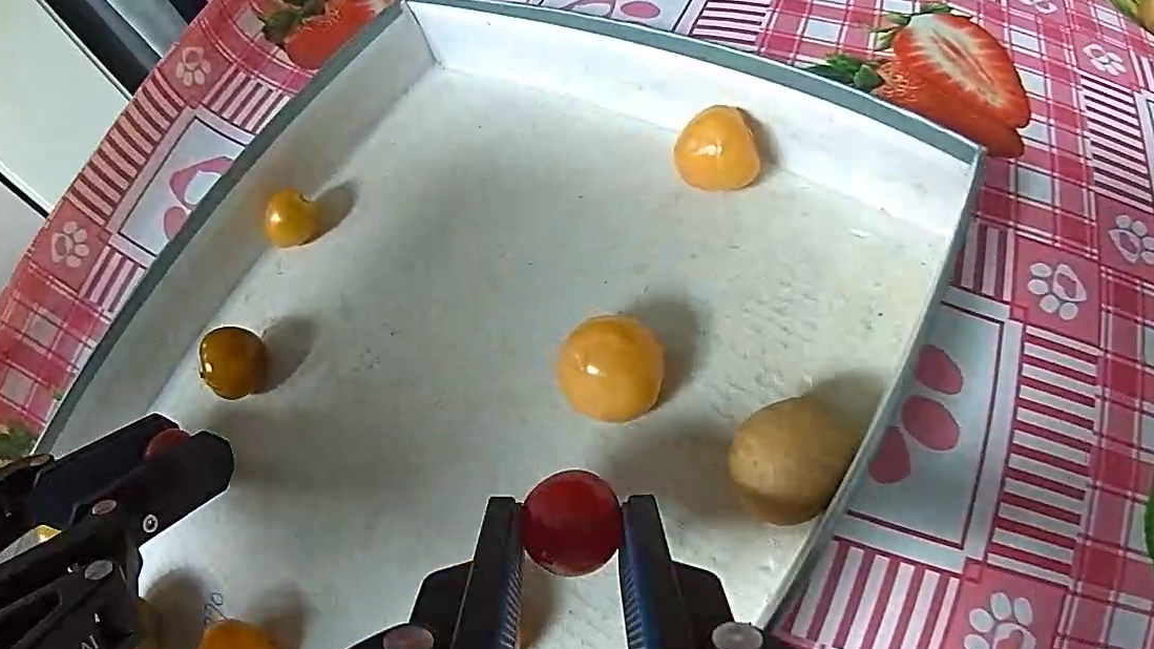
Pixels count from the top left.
Which side of the glossy orange fruit at <609, 365> needs a block so the tan round fruit at <790, 456> can't slide sideways into it, right or left, from the camera's view?
Right
Dragging the tan round fruit at <790, 456> to the left in the image: toward the centre or away from the centre?
Toward the centre
